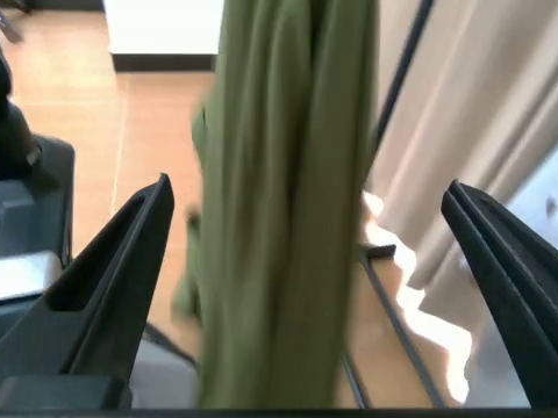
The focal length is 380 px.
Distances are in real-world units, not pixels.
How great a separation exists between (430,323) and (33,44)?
2.14 metres

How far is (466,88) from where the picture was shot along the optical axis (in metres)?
0.65

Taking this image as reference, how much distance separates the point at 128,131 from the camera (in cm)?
141.6

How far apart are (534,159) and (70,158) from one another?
0.66 m

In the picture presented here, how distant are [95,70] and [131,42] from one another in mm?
210

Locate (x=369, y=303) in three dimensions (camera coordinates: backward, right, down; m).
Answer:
(-0.918, 0.221, 0.231)

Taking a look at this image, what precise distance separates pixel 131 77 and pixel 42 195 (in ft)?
4.75

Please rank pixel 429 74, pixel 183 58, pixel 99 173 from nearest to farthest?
pixel 429 74
pixel 99 173
pixel 183 58

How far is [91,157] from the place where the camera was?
1.30m

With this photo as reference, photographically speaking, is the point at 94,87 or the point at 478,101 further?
the point at 94,87

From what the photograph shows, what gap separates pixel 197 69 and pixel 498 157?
5.089 feet

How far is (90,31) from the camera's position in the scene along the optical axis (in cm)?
201.3

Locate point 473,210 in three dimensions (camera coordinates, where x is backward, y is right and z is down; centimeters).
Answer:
(-12.6, 6.6, 0.1)

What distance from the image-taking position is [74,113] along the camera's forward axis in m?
1.47

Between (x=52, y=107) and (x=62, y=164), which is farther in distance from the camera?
(x=52, y=107)

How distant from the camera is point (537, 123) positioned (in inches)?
20.87

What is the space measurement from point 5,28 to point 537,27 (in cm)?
226.5

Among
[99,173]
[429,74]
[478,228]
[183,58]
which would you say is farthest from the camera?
[183,58]

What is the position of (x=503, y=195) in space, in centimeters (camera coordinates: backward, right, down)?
(-62.7, 37.9, -2.2)

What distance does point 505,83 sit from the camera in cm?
57.9

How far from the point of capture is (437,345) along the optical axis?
0.85 meters

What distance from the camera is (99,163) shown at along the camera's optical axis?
1.28 m
